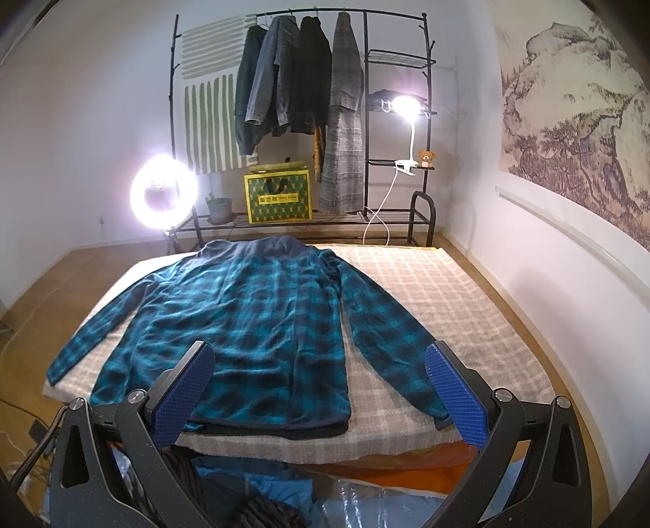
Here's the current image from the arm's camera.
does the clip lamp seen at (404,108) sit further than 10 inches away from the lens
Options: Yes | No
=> Yes
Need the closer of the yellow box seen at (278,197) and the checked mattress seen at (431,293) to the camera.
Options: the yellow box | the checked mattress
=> the checked mattress
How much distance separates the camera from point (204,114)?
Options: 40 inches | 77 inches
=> 40 inches
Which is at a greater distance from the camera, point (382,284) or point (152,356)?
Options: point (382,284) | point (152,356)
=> point (382,284)
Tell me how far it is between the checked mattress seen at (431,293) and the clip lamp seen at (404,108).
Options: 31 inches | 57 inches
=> 31 inches
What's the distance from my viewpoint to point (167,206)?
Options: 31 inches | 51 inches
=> 31 inches
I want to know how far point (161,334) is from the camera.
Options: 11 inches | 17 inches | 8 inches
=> 17 inches
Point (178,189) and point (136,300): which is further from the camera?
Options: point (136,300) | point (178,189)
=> point (178,189)
